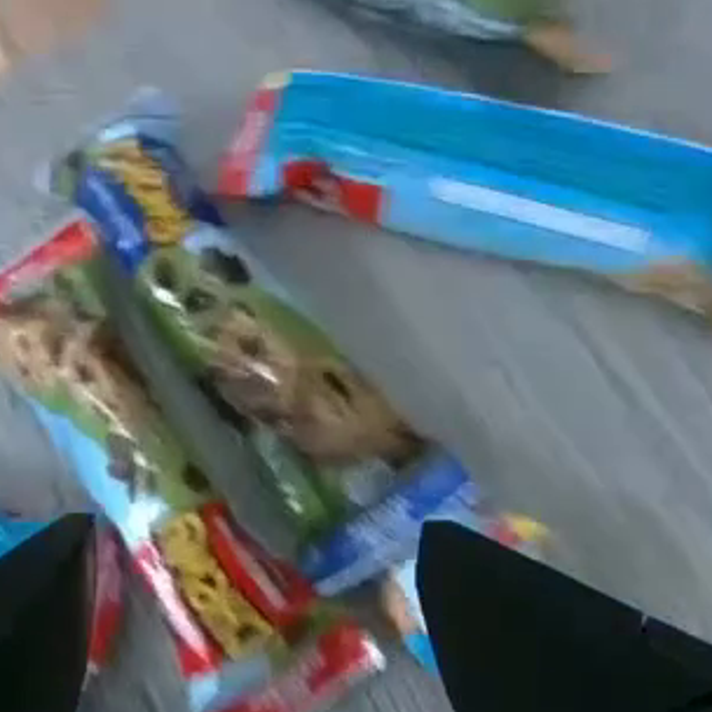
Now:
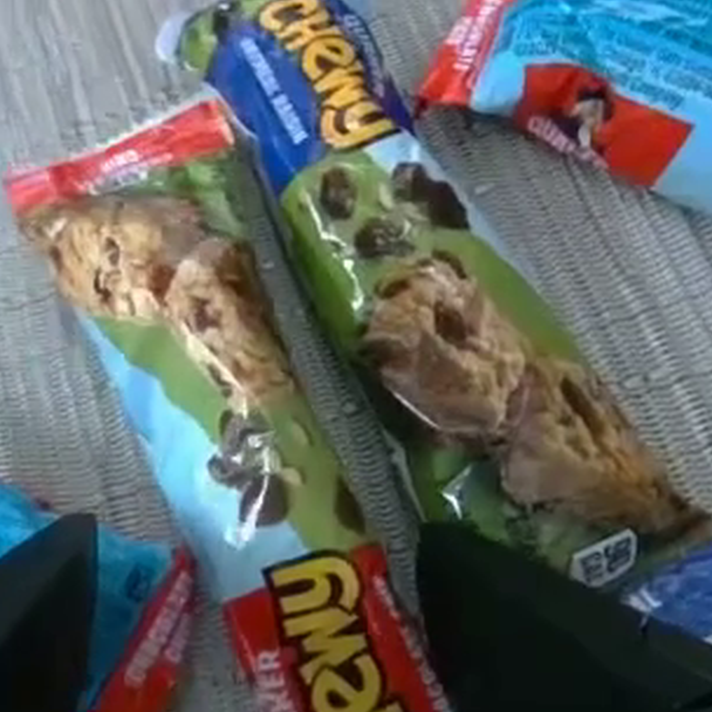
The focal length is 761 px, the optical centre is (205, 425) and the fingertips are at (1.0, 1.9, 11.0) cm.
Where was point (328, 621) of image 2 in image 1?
[191, 552]
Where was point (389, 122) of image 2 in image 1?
[194, 220]
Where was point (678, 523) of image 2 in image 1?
[412, 449]
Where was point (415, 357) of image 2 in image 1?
[232, 374]
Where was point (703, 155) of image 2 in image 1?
[401, 205]
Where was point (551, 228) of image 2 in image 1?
[323, 265]
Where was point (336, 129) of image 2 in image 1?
[159, 232]
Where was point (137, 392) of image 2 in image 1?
[59, 430]
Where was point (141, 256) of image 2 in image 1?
[49, 339]
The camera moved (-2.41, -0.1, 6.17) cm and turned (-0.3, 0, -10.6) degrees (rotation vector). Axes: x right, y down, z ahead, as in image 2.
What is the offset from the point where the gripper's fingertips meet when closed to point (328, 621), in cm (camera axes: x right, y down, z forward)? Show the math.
In image 1: (191, 552)
Lens distortion: small
With the camera's turn undone = (191, 552) rotated by (0.3, 0, 10.6) degrees = (168, 543)
Parallax in x = 168 − 328 = -160 px
Pixels from centre = 168 − 205 = -37 px
Depth = (focal length × move right − pixels from centre × move ahead) ÷ parallax = (761 × (-2.41) − (-37) × 6.17) ÷ (-160) = (-1834.01 − (-228.29)) ÷ (-160) = -1605.72 ÷ (-160) = 10.0 cm
Right of the camera = (x − centre x) × depth ÷ focal length = (328 − 205) × 10.0 ÷ 761 = 1.6 cm
Down from the camera = (y − centre y) × depth ÷ focal length = (621 − 425) × 10.0 ÷ 761 = 2.6 cm
Offset = (right, down, depth) − fingertips = (1.6, 2.6, 10.0) − (1.0, 1.9, 11.0) = (0.6, 0.7, -1.0) cm
Between the fingers? yes
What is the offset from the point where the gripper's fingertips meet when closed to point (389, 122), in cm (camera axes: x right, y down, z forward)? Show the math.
In image 1: (194, 220)
Lens distortion: small
With the camera's turn undone = (194, 220) rotated by (0.3, 0, 10.6) degrees = (232, 217)
Parallax in x = 232 − 389 = -157 px
Pixels from centre = 232 − 205 = 27 px
Depth = (focal length × move right − pixels from centre × move ahead) ÷ parallax = (761 × (-2.41) − 27 × 6.17) ÷ (-157) = (-1834.01 − 166.59) ÷ (-157) = -2000.6 ÷ (-157) = 12.7 cm
Right of the camera = (x − centre x) × depth ÷ focal length = (389 − 205) × 12.7 ÷ 761 = 3.1 cm
Down from the camera = (y − centre y) × depth ÷ focal length = (122 − 425) × 12.7 ÷ 761 = -5.1 cm
Offset = (right, down, depth) − fingertips = (3.1, -5.1, 12.7) − (1.0, 1.9, 11.0) = (2.1, -7.0, 1.7) cm
Between the fingers? no
